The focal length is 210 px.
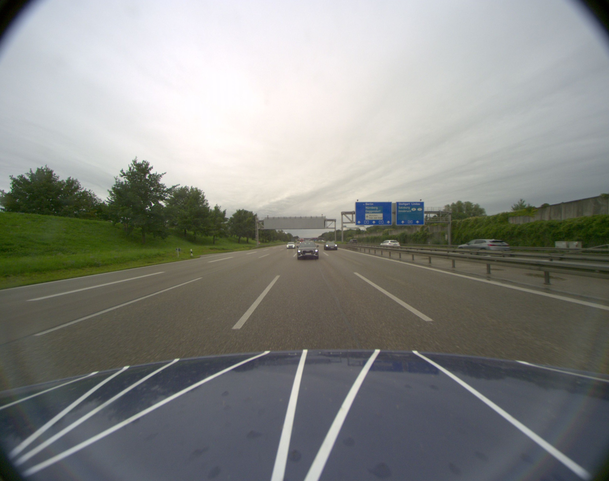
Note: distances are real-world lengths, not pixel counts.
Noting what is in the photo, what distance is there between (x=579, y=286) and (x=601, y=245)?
2721 centimetres

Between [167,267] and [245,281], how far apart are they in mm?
10629

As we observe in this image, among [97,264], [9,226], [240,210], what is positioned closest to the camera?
[97,264]

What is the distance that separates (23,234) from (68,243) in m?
3.11

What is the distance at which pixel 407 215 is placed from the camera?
52.0 metres

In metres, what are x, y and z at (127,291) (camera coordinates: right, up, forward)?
(-6.78, -1.83, 8.12)

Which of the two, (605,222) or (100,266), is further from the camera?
(605,222)

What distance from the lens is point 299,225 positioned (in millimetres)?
61603

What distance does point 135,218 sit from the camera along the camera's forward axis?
29876 mm

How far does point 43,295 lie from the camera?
785 centimetres

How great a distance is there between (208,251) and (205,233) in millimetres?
16652

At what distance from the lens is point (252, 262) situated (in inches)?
701

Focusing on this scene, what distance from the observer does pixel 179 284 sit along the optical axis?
9141mm

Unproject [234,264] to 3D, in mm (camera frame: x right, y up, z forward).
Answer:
(-5495, -1649, 16491)

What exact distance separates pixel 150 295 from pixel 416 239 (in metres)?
74.3

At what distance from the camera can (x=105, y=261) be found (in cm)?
1745

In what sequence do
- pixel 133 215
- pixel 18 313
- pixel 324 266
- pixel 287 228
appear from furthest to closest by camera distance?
pixel 287 228 → pixel 133 215 → pixel 324 266 → pixel 18 313

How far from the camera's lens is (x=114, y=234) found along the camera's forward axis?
32.2 m

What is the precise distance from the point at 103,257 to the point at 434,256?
25479mm

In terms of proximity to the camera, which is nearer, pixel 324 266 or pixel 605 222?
pixel 324 266

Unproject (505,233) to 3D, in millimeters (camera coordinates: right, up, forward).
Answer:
(32902, 1585, 35164)

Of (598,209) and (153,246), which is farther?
(153,246)

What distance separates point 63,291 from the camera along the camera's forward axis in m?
8.57
